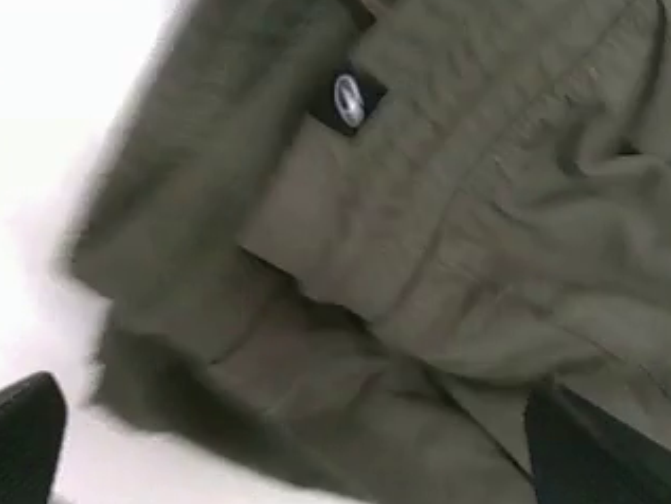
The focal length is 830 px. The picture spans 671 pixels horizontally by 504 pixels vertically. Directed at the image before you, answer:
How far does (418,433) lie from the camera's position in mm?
241

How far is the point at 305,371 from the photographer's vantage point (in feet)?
0.780

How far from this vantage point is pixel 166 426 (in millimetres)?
272

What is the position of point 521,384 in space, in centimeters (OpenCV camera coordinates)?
(5.2, 3.7, 23.1)

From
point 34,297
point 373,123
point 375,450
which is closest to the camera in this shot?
point 373,123

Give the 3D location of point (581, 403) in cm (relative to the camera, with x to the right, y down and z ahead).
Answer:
(3.9, 2.4, 13.1)

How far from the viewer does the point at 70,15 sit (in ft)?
0.850

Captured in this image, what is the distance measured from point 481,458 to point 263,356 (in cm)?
7.0

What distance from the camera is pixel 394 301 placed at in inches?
8.77

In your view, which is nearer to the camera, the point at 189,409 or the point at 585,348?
the point at 585,348

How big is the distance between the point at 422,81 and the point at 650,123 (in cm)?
7.0

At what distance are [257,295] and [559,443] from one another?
12.1 centimetres

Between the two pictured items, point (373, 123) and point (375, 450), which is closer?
point (373, 123)

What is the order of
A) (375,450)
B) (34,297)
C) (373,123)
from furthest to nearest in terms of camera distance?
(34,297), (375,450), (373,123)

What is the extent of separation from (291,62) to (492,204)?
68 millimetres

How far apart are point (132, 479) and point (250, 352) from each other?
0.099 metres

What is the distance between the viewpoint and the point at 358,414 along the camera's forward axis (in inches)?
9.59

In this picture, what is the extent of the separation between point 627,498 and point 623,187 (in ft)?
0.468

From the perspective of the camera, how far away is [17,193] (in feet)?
0.896

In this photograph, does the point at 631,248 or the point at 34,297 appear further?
the point at 34,297

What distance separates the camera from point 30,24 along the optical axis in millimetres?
260

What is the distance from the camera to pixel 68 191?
0.273 meters

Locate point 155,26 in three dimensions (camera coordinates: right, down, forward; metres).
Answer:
(-0.056, -0.069, 0.260)
